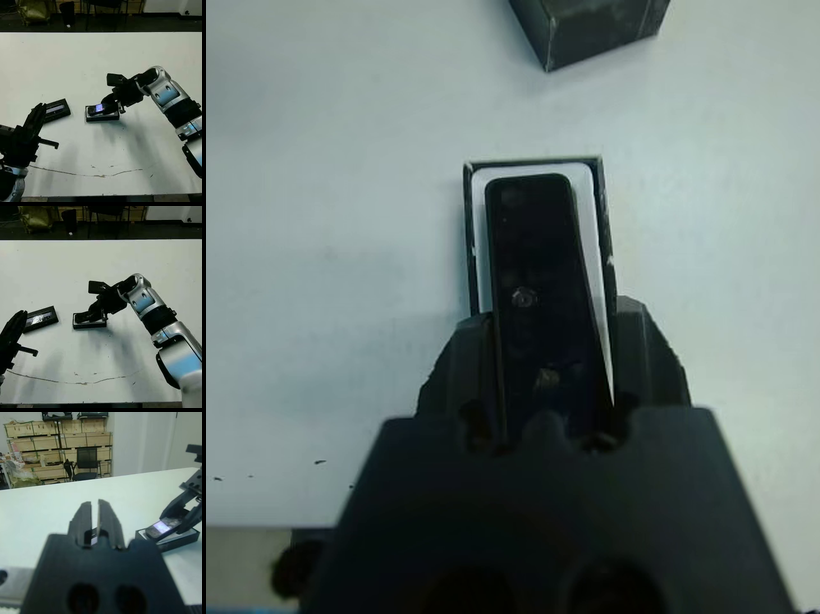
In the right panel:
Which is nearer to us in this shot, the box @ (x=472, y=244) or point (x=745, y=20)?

The box @ (x=472, y=244).

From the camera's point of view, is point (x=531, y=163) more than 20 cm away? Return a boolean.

False

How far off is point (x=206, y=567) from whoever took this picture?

14 cm.

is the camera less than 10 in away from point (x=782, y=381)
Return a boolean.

True

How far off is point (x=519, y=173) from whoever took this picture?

13 cm.

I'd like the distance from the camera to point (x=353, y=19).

17 cm.

